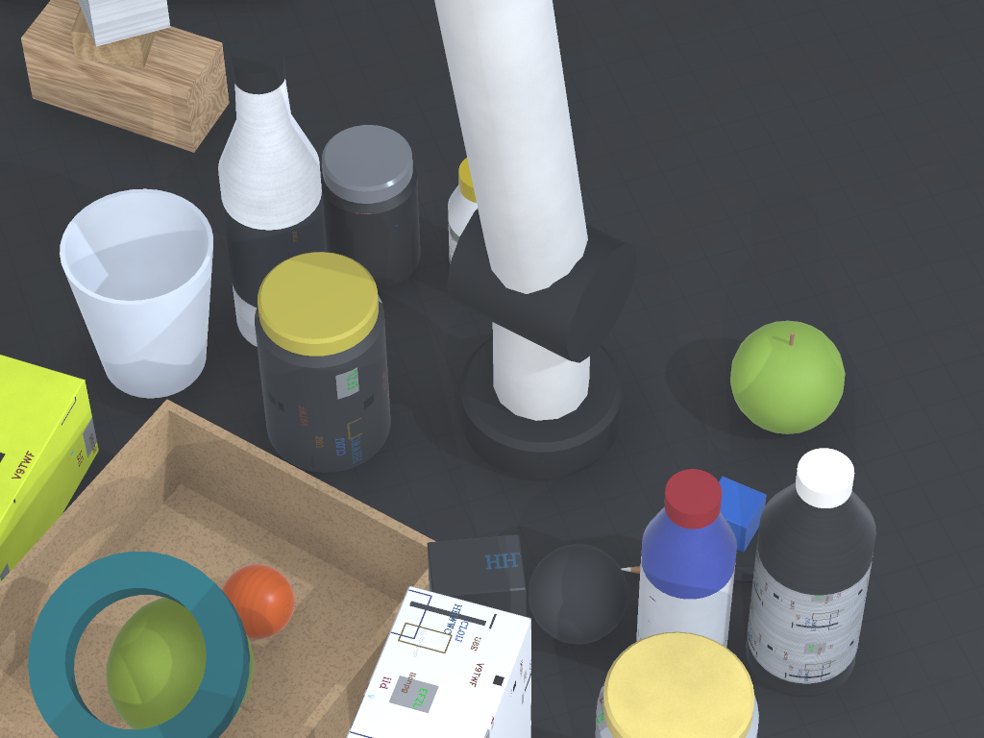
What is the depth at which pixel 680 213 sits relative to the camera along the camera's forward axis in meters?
1.832

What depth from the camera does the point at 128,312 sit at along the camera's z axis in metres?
1.657

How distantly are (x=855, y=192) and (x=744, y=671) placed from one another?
0.490 meters

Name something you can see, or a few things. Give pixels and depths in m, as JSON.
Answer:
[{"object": "bottle", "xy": [266, 178], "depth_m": 1.645}, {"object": "ball", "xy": [260, 600], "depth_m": 1.596}]

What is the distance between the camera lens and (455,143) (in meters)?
1.872

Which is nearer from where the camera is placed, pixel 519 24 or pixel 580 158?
pixel 519 24

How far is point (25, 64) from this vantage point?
6.304 feet

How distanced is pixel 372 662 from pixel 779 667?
9.08 inches

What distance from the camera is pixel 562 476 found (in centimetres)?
169.4

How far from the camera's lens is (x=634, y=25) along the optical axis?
194.0 cm

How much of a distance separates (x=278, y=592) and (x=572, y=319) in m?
0.227

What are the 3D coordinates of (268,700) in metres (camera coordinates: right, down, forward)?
(-0.126, 0.187, 1.600)

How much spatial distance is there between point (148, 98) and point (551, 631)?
48.2 cm

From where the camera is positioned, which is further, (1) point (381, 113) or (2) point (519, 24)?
(1) point (381, 113)

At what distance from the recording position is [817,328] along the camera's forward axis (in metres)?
1.771

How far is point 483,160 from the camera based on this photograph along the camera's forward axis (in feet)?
4.859

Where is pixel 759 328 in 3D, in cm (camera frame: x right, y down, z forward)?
(16.1, -2.5, 170.5)

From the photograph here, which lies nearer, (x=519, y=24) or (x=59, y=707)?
(x=519, y=24)
